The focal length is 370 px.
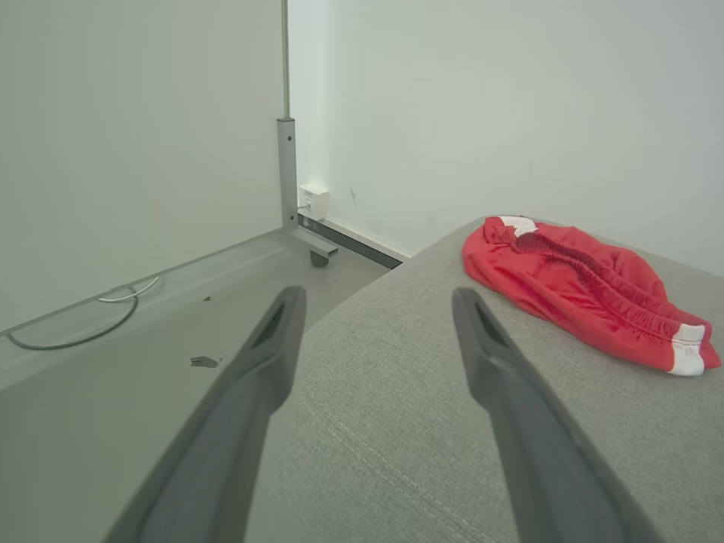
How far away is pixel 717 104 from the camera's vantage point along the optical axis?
529 mm

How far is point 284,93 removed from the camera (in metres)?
0.893

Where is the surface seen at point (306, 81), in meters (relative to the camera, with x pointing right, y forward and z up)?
(-0.148, 1.006, 0.514)

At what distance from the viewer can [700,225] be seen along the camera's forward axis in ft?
1.931

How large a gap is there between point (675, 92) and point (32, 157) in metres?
1.026

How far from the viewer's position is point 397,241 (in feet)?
3.326

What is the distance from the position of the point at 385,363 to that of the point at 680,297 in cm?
31.3

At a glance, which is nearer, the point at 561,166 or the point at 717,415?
the point at 717,415

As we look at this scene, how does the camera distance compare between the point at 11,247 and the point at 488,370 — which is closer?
the point at 488,370

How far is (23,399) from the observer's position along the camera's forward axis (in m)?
0.587

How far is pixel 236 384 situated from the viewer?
0.240 ft

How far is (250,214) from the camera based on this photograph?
94.9cm

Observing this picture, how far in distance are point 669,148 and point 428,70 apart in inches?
18.89

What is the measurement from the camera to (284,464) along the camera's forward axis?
23.3 centimetres

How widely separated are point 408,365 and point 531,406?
23.3 centimetres

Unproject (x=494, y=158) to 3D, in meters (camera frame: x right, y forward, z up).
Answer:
(0.280, 0.772, 0.237)

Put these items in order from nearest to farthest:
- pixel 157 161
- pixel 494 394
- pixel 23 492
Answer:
1. pixel 494 394
2. pixel 23 492
3. pixel 157 161

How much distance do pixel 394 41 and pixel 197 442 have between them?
3.102 ft

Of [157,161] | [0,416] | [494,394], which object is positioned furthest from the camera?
[157,161]

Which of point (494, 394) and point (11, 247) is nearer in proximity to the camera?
point (494, 394)

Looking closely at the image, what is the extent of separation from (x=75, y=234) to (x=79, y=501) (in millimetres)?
451

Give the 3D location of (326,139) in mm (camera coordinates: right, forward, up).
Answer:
(-97, 1049, 375)

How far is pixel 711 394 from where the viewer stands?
25.4cm
